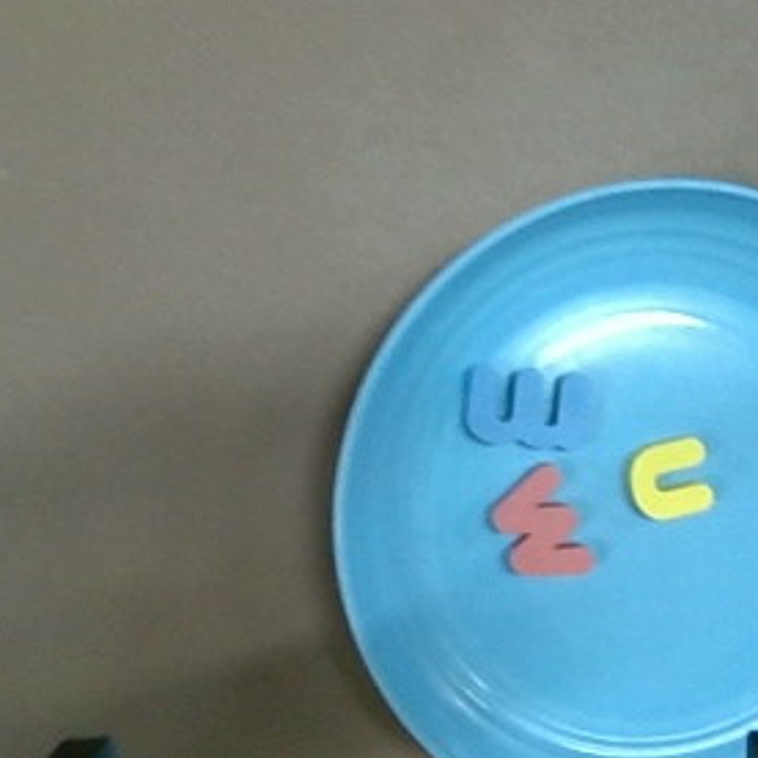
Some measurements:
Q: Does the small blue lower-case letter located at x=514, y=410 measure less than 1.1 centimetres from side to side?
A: no
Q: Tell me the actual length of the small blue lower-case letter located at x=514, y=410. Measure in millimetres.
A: It comes to about 39 millimetres.
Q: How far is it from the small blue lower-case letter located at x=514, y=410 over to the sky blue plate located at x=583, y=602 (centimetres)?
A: Roughly 6.5 centimetres in a straight line.
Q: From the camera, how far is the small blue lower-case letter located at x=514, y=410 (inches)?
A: Roughly 12.6 inches from the viewpoint.
